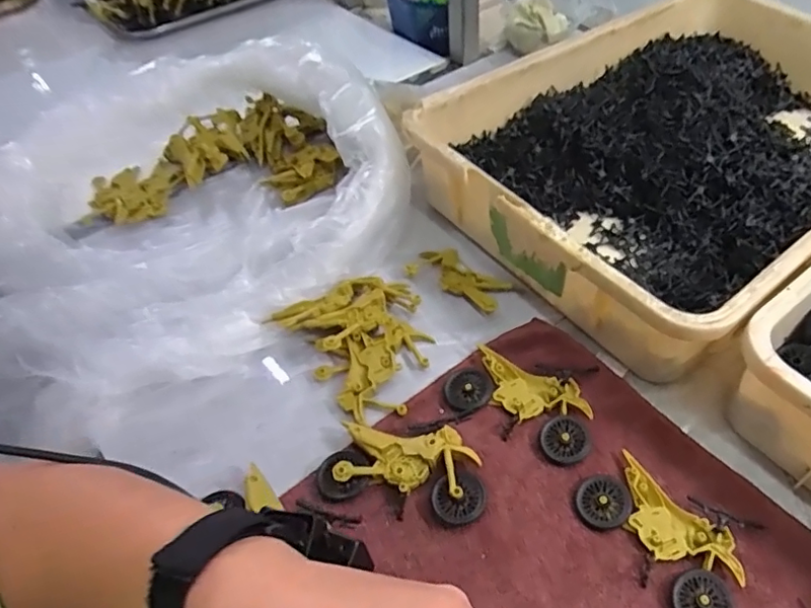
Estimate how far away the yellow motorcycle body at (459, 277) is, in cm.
52.7
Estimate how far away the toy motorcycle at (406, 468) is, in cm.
40.2
